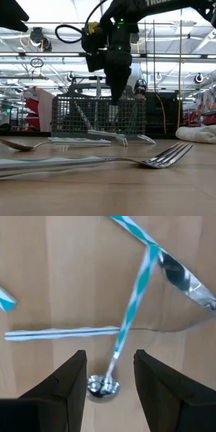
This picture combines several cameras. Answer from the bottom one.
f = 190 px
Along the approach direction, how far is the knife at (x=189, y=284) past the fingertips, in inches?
3.5
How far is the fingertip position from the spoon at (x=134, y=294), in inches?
3.1
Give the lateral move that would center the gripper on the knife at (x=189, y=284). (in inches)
right 3.3
